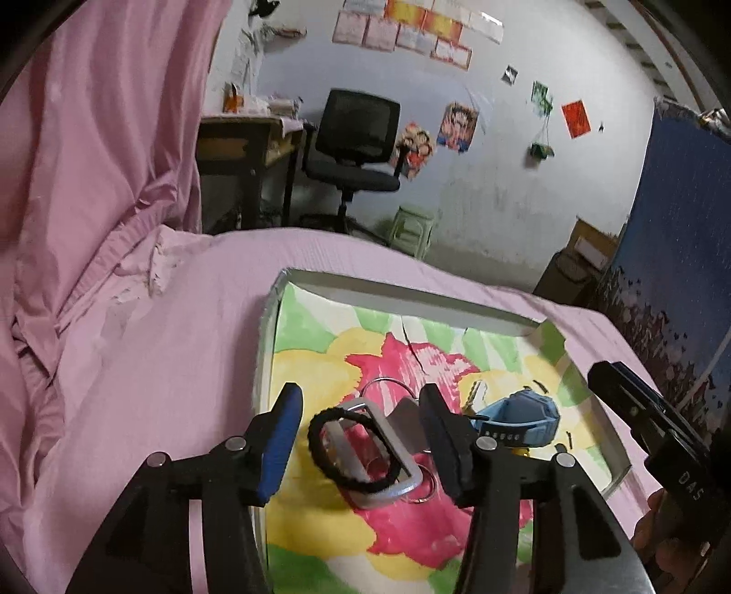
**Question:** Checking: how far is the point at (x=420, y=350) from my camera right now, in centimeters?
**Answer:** 25.5 centimeters

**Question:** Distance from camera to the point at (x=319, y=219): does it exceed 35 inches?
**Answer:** yep

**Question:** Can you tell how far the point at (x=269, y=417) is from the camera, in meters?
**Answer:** 0.086 meters

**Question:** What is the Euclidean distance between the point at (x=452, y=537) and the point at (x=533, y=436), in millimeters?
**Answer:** 94 millimeters

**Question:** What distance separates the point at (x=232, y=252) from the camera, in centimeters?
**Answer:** 32.0 centimeters

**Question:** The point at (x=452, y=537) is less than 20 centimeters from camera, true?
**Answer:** yep

